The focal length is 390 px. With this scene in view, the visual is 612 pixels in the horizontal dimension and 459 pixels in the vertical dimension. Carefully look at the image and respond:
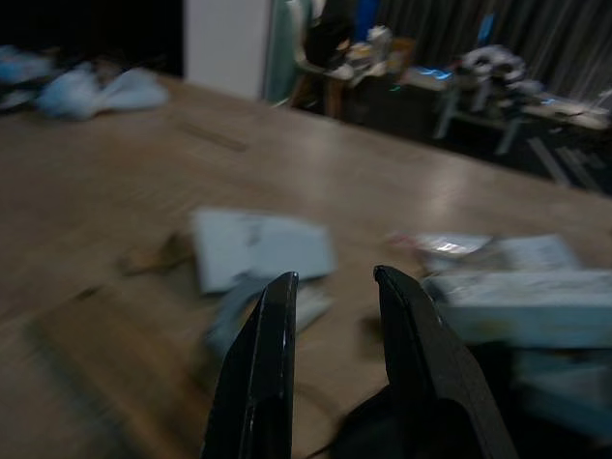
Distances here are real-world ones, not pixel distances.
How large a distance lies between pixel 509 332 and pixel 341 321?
8.2cm

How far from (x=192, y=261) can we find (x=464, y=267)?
0.178 metres

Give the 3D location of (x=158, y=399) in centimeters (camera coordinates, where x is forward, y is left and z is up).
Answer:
(15.9, 5.9, -6.7)

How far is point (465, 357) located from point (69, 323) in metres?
0.180

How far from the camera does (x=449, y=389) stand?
0.067 meters

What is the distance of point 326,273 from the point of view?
23.4 cm

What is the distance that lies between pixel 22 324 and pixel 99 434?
0.235 feet

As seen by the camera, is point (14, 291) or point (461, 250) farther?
point (461, 250)

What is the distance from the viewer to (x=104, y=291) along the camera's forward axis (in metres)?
0.206

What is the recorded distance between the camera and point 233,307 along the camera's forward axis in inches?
7.57

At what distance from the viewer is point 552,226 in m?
0.339

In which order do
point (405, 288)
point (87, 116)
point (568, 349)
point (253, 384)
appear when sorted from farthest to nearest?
point (87, 116) → point (568, 349) → point (405, 288) → point (253, 384)

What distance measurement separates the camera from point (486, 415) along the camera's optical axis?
64 millimetres

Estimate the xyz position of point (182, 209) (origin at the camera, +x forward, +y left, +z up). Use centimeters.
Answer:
(28.4, 8.8, 1.5)

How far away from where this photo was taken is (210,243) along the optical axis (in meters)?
0.229

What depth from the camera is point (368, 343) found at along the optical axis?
20.2 cm

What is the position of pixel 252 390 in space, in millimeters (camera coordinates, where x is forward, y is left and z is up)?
(68, 9, -27)

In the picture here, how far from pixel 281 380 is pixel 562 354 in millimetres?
164

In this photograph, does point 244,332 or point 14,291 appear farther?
point 14,291

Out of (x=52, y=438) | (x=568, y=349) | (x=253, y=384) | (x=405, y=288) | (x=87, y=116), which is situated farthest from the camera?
(x=87, y=116)

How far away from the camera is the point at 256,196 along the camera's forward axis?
0.318 metres

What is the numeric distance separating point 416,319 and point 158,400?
4.80 inches

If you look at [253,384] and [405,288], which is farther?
[405,288]
